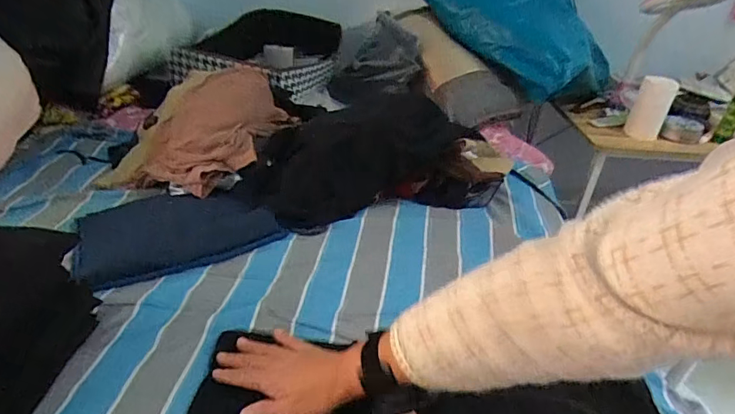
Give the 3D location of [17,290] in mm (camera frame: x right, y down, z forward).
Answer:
(-377, 90, 509)

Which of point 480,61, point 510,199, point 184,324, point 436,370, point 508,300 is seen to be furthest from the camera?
point 480,61

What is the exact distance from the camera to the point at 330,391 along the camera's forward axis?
465mm

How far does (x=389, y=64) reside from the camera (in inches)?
45.75

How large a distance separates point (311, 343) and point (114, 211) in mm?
404

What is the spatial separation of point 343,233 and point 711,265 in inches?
22.23

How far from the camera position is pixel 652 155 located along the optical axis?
1.143 meters

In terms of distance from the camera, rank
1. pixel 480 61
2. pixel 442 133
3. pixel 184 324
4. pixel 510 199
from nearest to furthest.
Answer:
pixel 184 324 < pixel 442 133 < pixel 510 199 < pixel 480 61

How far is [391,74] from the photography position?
115.4cm

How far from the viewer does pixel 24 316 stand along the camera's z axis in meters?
0.513

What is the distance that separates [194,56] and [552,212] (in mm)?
806

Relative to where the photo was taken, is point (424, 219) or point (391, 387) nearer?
point (391, 387)

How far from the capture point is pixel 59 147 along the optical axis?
0.908m

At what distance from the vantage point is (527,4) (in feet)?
3.739

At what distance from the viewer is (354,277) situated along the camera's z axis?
0.667m

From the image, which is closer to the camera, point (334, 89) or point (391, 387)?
point (391, 387)

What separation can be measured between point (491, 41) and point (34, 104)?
3.184 ft

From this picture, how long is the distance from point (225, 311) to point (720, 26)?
1.704 meters

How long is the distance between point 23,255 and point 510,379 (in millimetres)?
516

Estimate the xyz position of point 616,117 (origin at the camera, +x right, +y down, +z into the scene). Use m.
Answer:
(0.669, -0.241, 1.268)

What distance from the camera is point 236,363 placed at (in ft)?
1.791

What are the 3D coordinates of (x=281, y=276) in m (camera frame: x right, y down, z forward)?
(-0.124, 0.101, 0.684)

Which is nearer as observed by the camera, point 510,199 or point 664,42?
point 510,199
